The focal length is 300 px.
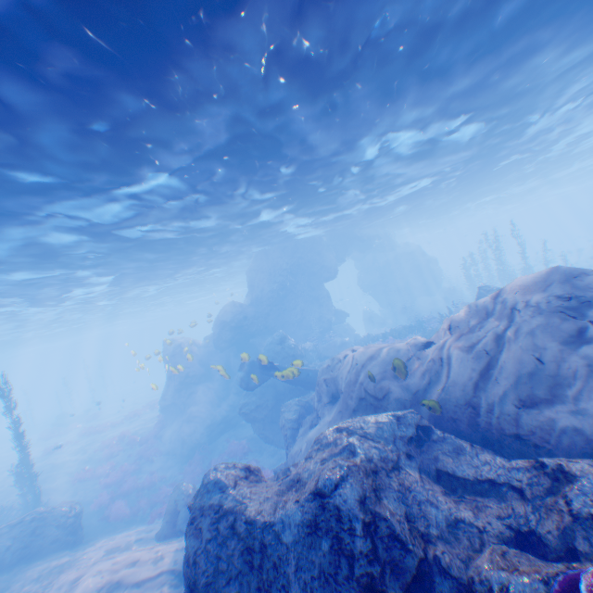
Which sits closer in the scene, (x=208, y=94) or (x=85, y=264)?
(x=208, y=94)

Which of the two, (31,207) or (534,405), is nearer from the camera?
(534,405)

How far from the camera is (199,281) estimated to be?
119 ft

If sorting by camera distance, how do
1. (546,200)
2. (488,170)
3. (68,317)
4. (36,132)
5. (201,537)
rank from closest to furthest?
(201,537) → (36,132) → (488,170) → (68,317) → (546,200)

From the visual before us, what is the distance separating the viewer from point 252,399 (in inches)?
744

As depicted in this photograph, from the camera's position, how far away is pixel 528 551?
427cm

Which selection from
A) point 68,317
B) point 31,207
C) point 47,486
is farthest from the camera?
point 68,317

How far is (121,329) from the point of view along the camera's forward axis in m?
70.0

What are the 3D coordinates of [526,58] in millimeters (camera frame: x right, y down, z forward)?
(8239, -8504, 10609)

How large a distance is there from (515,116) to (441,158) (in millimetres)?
3930

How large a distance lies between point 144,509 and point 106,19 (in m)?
21.7

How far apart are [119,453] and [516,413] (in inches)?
1078

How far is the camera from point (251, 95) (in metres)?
8.45

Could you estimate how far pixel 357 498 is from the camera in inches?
181

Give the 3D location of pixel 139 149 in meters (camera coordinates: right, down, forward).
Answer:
(-4.93, -4.61, 9.30)

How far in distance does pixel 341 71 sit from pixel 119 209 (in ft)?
33.5

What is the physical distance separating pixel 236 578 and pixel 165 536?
9692mm

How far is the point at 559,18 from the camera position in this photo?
9.02 m

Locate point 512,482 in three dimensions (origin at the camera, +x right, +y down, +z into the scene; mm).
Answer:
(3620, 3108, 4961)

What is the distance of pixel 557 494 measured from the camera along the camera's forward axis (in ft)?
14.1

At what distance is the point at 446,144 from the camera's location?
53.3 feet

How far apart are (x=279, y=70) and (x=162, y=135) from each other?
394cm

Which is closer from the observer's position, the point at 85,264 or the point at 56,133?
the point at 56,133
